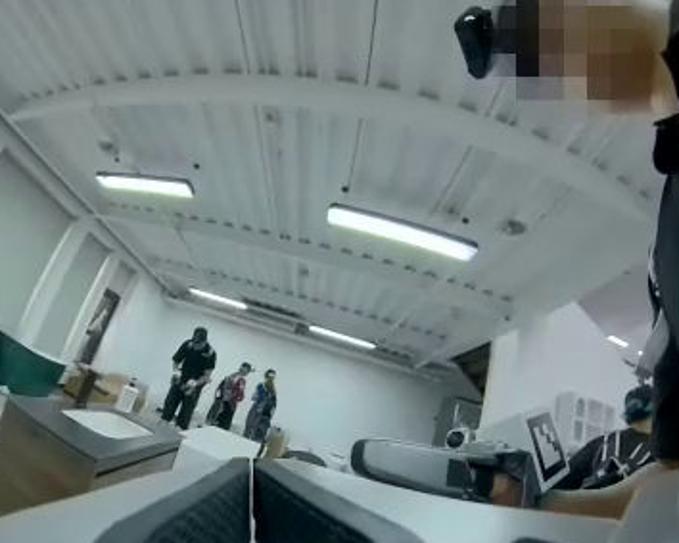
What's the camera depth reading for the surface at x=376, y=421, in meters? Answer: 4.52 metres
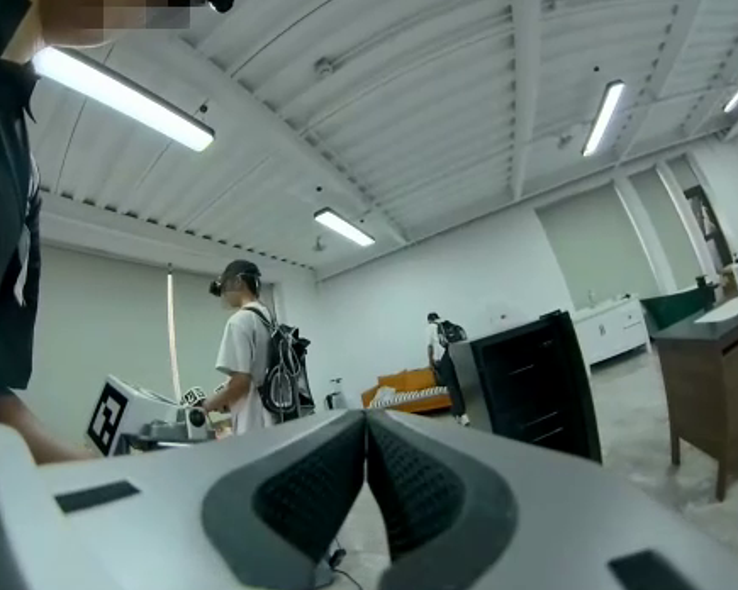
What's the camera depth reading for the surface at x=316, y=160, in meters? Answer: 2.05 metres
